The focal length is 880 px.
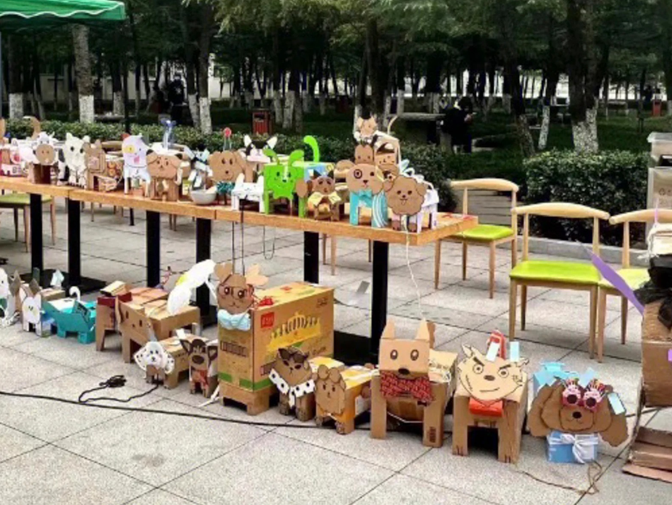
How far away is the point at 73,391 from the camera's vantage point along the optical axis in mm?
4904

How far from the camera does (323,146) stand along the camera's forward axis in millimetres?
12280

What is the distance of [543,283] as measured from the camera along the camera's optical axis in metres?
5.63

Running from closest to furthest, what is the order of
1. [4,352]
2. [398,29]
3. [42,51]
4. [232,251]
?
[4,352]
[232,251]
[398,29]
[42,51]

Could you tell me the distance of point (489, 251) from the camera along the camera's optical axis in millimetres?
7874

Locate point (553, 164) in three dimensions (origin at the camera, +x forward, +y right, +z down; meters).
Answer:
(9.78, 2.44, -0.99)

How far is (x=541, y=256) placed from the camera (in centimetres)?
904

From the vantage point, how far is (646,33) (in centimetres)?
1582

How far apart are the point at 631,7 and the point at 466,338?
10275 mm

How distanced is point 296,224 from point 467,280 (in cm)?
320

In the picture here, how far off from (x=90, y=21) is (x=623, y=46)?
493 inches

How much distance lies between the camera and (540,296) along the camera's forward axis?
723 centimetres

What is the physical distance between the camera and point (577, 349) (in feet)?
18.9

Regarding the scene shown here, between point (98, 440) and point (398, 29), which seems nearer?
point (98, 440)

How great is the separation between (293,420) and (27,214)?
5672 millimetres

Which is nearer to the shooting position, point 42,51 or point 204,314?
point 204,314

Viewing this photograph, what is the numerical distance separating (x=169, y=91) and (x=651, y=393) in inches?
1125

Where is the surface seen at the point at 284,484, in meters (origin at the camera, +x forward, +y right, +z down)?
(3.76, -0.22, 0.99)

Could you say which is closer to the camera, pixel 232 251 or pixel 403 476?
pixel 403 476

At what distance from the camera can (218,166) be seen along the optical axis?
5.41 m

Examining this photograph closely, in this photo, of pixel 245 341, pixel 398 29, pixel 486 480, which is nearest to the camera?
pixel 486 480

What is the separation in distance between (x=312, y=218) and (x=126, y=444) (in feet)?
5.35

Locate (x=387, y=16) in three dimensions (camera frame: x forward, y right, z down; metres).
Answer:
(12.63, 0.75, -3.41)
